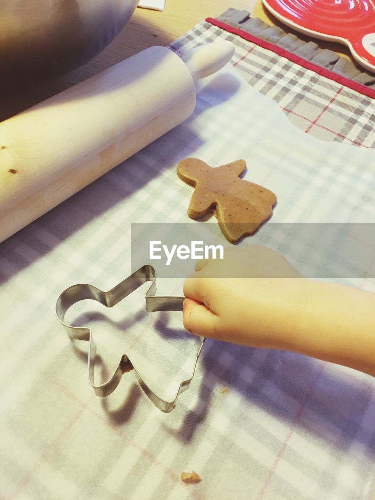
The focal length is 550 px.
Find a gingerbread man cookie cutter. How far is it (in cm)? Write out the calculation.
Location: (111, 302)
Opposite edges: (92, 285), (166, 412)
Size in the image = √((166 - 92)² + (412 - 285)²) = 147 px
Physical size ≈ 7.9 cm
Depth = focal length × physical size / size in the image = 550 × 7.9 / 147 = 29.6 cm
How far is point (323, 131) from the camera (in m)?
0.402
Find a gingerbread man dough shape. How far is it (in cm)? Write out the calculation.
Location: (227, 197)
Opposite edges: (178, 165), (264, 222)
Size in the image = √((264 - 178)² + (222 - 165)²) = 103 px
Physical size ≈ 6.4 cm
Depth = focal length × physical size / size in the image = 550 × 6.4 / 103 = 34.2 cm
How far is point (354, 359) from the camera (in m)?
0.255
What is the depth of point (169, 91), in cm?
35.3
